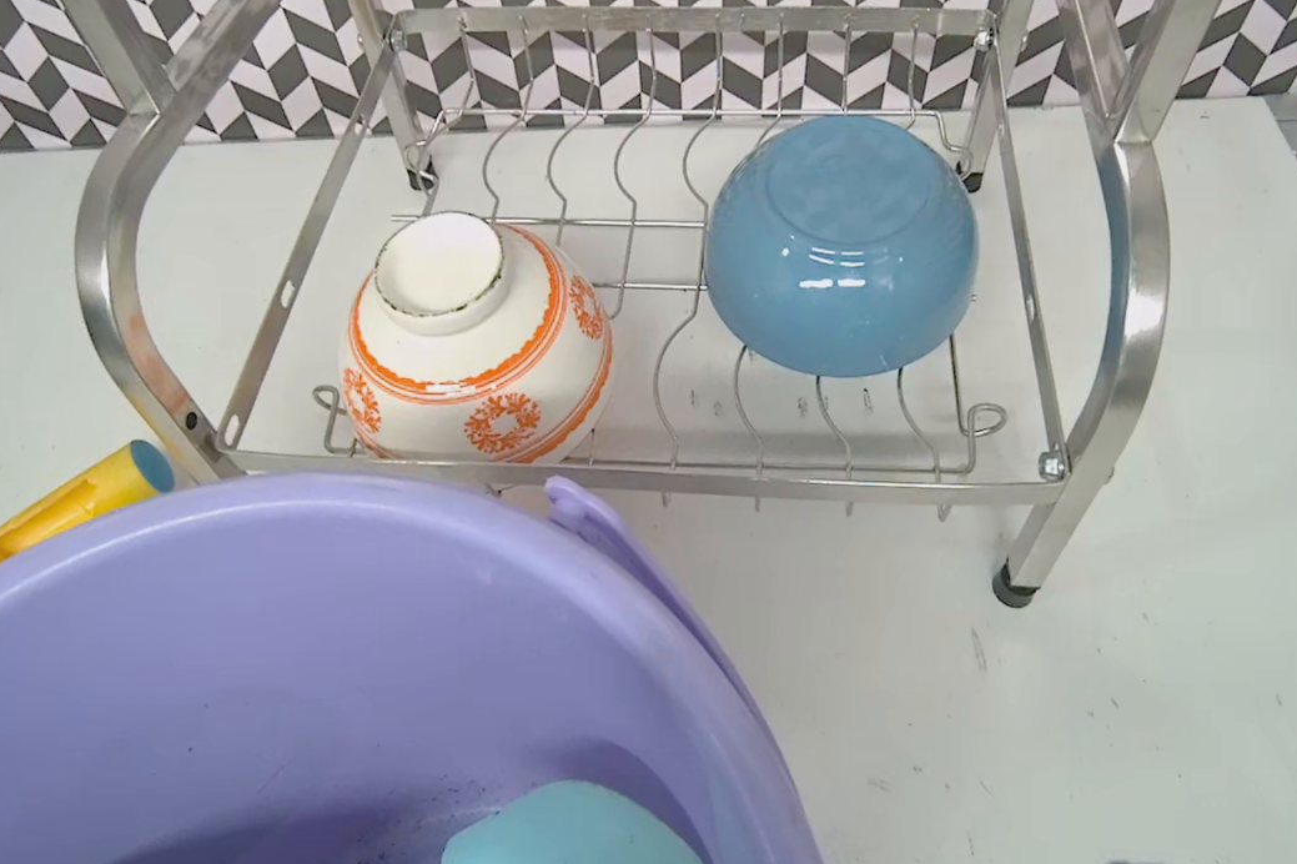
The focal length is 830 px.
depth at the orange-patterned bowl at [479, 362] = 29 cm.
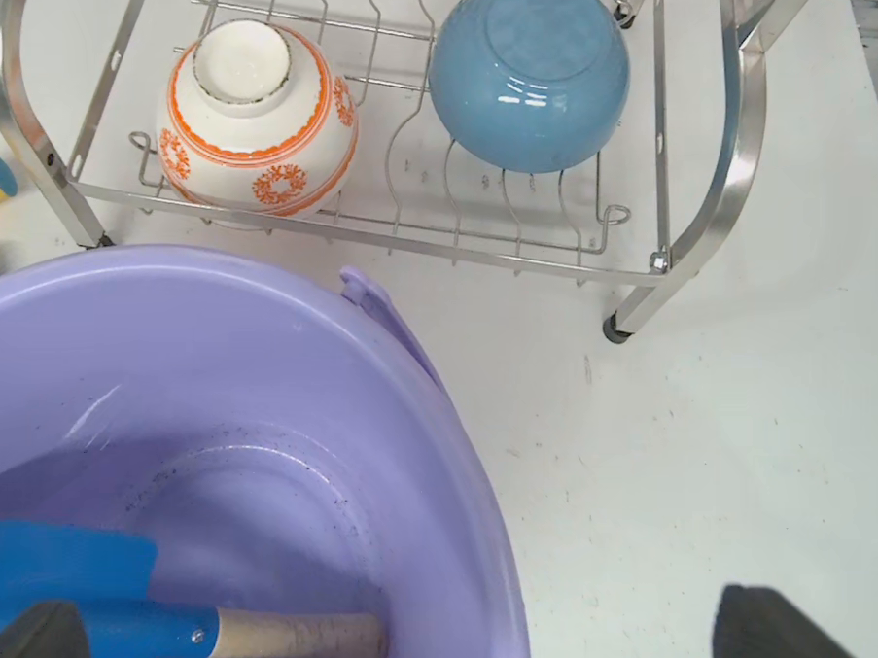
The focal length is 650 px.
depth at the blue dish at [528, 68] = 34 cm.
